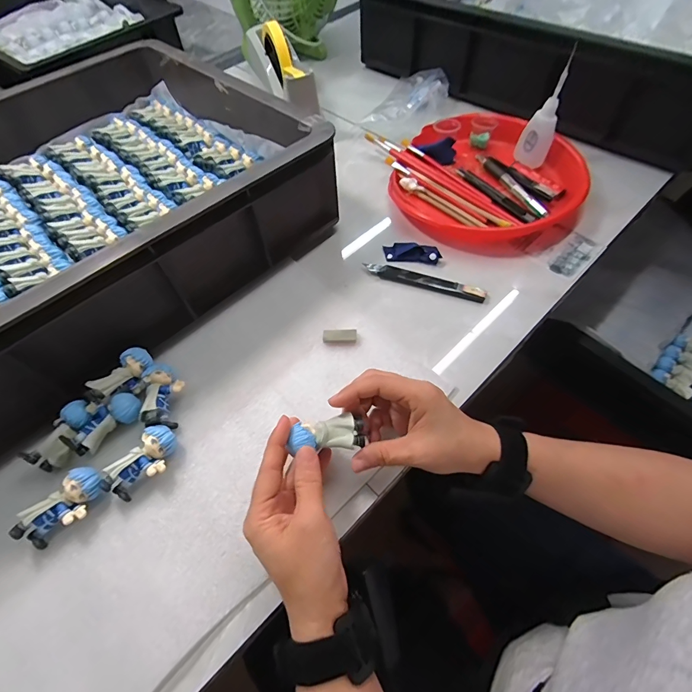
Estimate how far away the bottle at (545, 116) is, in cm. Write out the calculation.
Endpoints: (577, 41), (522, 164)
Real size ≈ 17.9 cm
Size in pixels = √((577 − 522)² + (164 − 41)²) = 135 px
Focal length ≈ 380 px
Distance from the camera = focal length × real size / size in pixels = 380 × 17.9 / 135 = 50.4 cm
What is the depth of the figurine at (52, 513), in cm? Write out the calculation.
Endpoints: (17, 540), (99, 471)
Real size ≈ 8.5 cm
Size in pixels = √((99 − 17)² + (540 − 471)²) = 107 px
Distance from the camera = focal length × real size / size in pixels = 380 × 8.5 / 107 = 30.2 cm
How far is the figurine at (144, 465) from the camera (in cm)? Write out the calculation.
Endpoints: (111, 491), (173, 431)
Real size ≈ 7.3 cm
Size in pixels = √((173 − 111)² + (491 − 431)²) = 86 px
Distance from the camera = focal length × real size / size in pixels = 380 × 7.3 / 86 = 32.3 cm
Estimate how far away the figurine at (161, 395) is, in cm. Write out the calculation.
Endpoints: (162, 364), (162, 425)
Real size ≈ 5.7 cm
Size in pixels = 425 − 364 = 61 px
Distance from the camera = focal length × real size / size in pixels = 380 × 5.7 / 61 = 35.5 cm
